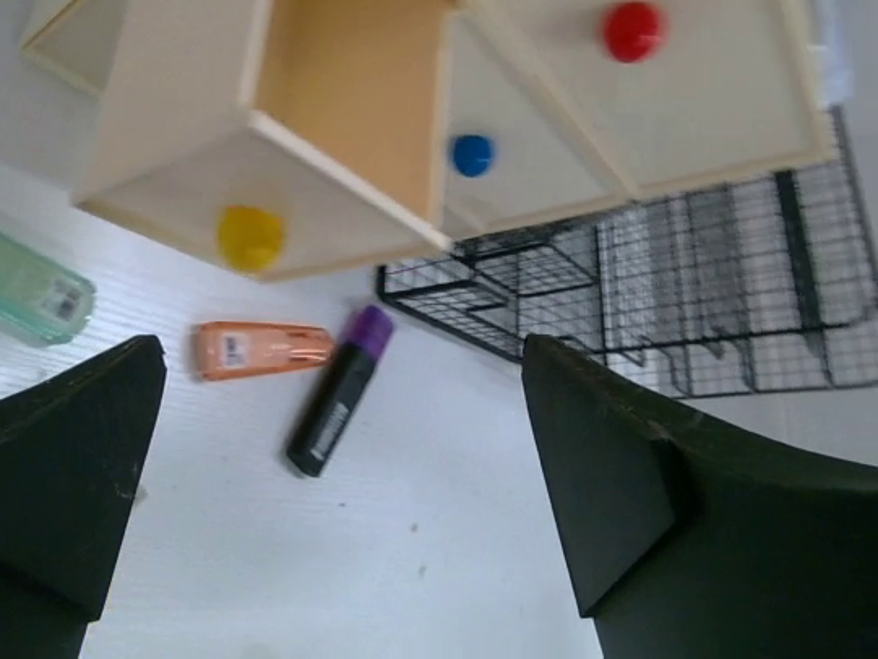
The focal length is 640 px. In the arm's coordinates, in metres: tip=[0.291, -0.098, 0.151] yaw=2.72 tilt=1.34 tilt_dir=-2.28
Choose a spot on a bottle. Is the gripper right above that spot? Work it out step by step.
Bottle: pixel (245, 349)
Spot straight below the gripper: (52, 398)
Offset right in the picture ~ 0.081 m
Offset up in the picture ~ 0.030 m
Picture right, in the arm's axes = (cos(yaw), sin(yaw)) = (cos(2.72), sin(2.72)) = (-0.912, 0.409)
Picture up, in the arm's axes = (-sin(yaw), cos(yaw)) = (-0.409, -0.912)
Move = offset right * picture right + offset up * picture up = 0.081 * (-0.912, 0.409) + 0.030 * (-0.409, -0.912) = (-0.086, 0.006) m
Goal = tip + move = (0.291, -0.098) + (-0.086, 0.006) = (0.205, -0.092) m
Distance to move = sqrt((-0.086)**2 + 0.006**2) = 0.086 m
Lined up (within 0.02 m)? 0.086 >= 0.02, so no
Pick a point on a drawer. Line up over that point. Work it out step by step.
Drawer: pixel (258, 51)
Spot straight below the gripper: (52, 398)
Offset right in the picture ~ -0.036 m (measured parallel to the ground, though from here the point appears right of the landing spot)
Offset up in the picture ~ 0.058 m
Picture right, in the arm's axes = (cos(yaw), sin(yaw)) = (cos(2.72), sin(2.72)) = (-0.912, 0.409)
Picture up, in the arm's axes = (-sin(yaw), cos(yaw)) = (-0.409, -0.912)
Move = offset right * picture right + offset up * picture up = -0.036 * (-0.912, 0.409) + 0.058 * (-0.409, -0.912) = (0.009, -0.068) m
Goal = tip + move = (0.291, -0.098) + (0.009, -0.068) = (0.300, -0.166) m
Distance to move = sqrt(0.009**2 + (-0.068)**2) = 0.069 m
Lined up to begin with (within 0.02 m)? 0.069 >= 0.02, so no
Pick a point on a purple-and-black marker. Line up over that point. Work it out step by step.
Purple-and-black marker: pixel (349, 370)
Spot straight below the gripper: (52, 398)
Offset right in the picture ~ 0.155 m
Offset up in the picture ~ 0.029 m
Picture right, in the arm's axes = (cos(yaw), sin(yaw)) = (cos(2.72), sin(2.72)) = (-0.912, 0.409)
Picture up, in the arm's axes = (-sin(yaw), cos(yaw)) = (-0.409, -0.912)
Move = offset right * picture right + offset up * picture up = 0.155 * (-0.912, 0.409) + 0.029 * (-0.409, -0.912) = (-0.153, 0.037) m
Goal = tip + move = (0.291, -0.098) + (-0.153, 0.037) = (0.138, -0.061) m
Distance to move = sqrt((-0.153)**2 + 0.037**2) = 0.157 m
Lined up to begin with (within 0.02 m)? 0.157 >= 0.02, so no
